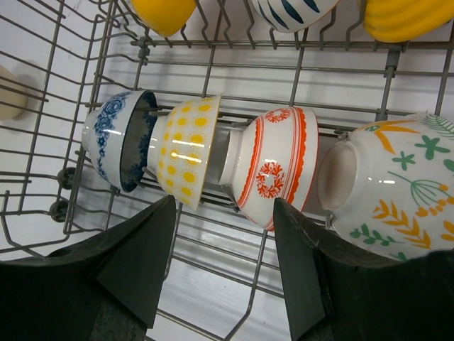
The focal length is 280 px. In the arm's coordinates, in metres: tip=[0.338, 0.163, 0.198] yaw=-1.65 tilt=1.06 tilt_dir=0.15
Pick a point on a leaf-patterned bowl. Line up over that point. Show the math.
Leaf-patterned bowl: pixel (397, 185)
Spot straight below the gripper: (259, 204)
Gap right in the picture ≈ 0.090 m
Gap up in the picture ≈ 0.011 m
Picture right, in the arm's axes = (cos(yaw), sin(yaw)) = (cos(-1.65), sin(-1.65)) = (-0.079, -0.997)
Picture up, in the arm's axes = (-sin(yaw), cos(yaw)) = (0.997, -0.079)
Move = gap right × picture right + gap up × picture up = 0.090 × (-0.079, -0.997) + 0.011 × (0.997, -0.079) = (0.004, -0.091) m
Goal = tip + move = (0.338, 0.163) + (0.004, -0.091) = (0.342, 0.072) m
Length of the move = √(0.004² + (-0.091)²) = 0.091 m
Lined up before the move (within 0.02 m)? 0.091 ≥ 0.02, so no
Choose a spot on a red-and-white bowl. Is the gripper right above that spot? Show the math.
Red-and-white bowl: pixel (277, 167)
Spot straight below the gripper: (259, 204)
Gap right in the picture ≈ 0.016 m
Gap up in the picture ≈ 0.025 m
Picture right, in the arm's axes = (cos(yaw), sin(yaw)) = (cos(-1.65), sin(-1.65)) = (-0.079, -0.997)
Picture up, in the arm's axes = (-sin(yaw), cos(yaw)) = (0.997, -0.079)
Move = gap right × picture right + gap up × picture up = 0.016 × (-0.079, -0.997) + 0.025 × (0.997, -0.079) = (0.024, -0.018) m
Goal = tip + move = (0.338, 0.163) + (0.024, -0.018) = (0.362, 0.145) m
Length of the move = √(0.024² + (-0.018)²) = 0.030 m
Lined up (within 0.02 m)? 0.030 ≥ 0.02, so no
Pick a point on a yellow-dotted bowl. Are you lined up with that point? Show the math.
Yellow-dotted bowl: pixel (188, 149)
Spot straight below the gripper: (259, 204)
Gap right in the picture ≈ -0.059 m
Gap up in the picture ≈ 0.044 m
Picture right, in the arm's axes = (cos(yaw), sin(yaw)) = (cos(-1.65), sin(-1.65)) = (-0.079, -0.997)
Picture up, in the arm's axes = (-sin(yaw), cos(yaw)) = (0.997, -0.079)
Move = gap right × picture right + gap up × picture up = -0.059 × (-0.079, -0.997) + 0.044 × (0.997, -0.079) = (0.049, 0.055) m
Goal = tip + move = (0.338, 0.163) + (0.049, 0.055) = (0.387, 0.218) m
Length of the move = √(0.049² + 0.055²) = 0.074 m
Lined up (within 0.02 m)? 0.074 ≥ 0.02, so no
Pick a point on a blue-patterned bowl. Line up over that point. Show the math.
Blue-patterned bowl: pixel (113, 135)
Spot straight below the gripper: (259, 204)
Gap right in the picture ≈ -0.141 m
Gap up in the picture ≈ 0.065 m
Picture right, in the arm's axes = (cos(yaw), sin(yaw)) = (cos(-1.65), sin(-1.65)) = (-0.079, -0.997)
Picture up, in the arm's axes = (-sin(yaw), cos(yaw)) = (0.997, -0.079)
Move = gap right × picture right + gap up × picture up = -0.141 × (-0.079, -0.997) + 0.065 × (0.997, -0.079) = (0.076, 0.135) m
Goal = tip + move = (0.338, 0.163) + (0.076, 0.135) = (0.414, 0.298) m
Length of the move = √(0.076² + 0.135²) = 0.155 m
Lined up before the move (within 0.02 m)? 0.155 ≥ 0.02, so no
